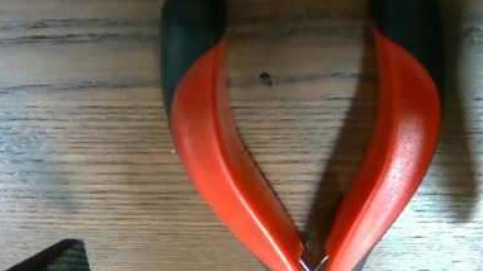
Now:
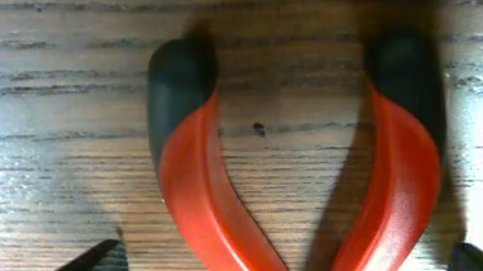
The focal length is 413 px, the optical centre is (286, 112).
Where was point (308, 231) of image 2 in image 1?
[312, 182]
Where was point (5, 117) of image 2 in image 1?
[22, 66]
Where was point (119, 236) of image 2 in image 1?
[129, 187]
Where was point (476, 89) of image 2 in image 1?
[476, 40]
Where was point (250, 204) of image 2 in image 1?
[256, 155]
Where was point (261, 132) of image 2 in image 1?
[268, 82]
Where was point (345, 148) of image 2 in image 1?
[349, 99]
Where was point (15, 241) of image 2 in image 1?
[30, 192]
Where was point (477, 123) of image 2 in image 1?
[478, 74]
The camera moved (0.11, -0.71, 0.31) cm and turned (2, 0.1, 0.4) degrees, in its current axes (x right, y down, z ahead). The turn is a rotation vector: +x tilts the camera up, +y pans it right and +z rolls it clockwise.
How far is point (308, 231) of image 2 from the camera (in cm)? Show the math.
In image 1: (312, 182)
Lens distortion: small
Without the rotation = (312, 182) rotated by (-2, -0.1, -0.4) degrees = (312, 197)
Parallax in y = 197 - 231 = -34 px
Pixels from centre = 197 - 112 = 85 px
Depth = (focal length * move down - pixels from centre * move ahead) / parallax = (413 * (-0.71) - 85 * 0.31) / (-34) = (-293.23 - 26.35) / (-34) = -319.58 / (-34) = 9.4 cm
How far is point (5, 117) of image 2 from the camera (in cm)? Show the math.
In image 1: (22, 66)
Lens distortion: small
Without the rotation = (22, 66) rotated by (-2, -0.1, -0.4) degrees = (22, 82)
Parallax in y = 82 - 117 = -35 px
Pixels from centre = 82 - 112 = -30 px
Depth = (focal length * move down - pixels from centre * move ahead) / parallax = (413 * (-0.71) - (-30) * 0.31) / (-35) = (-293.23 - (-9.3)) / (-35) = -283.93 / (-35) = 8.1 cm
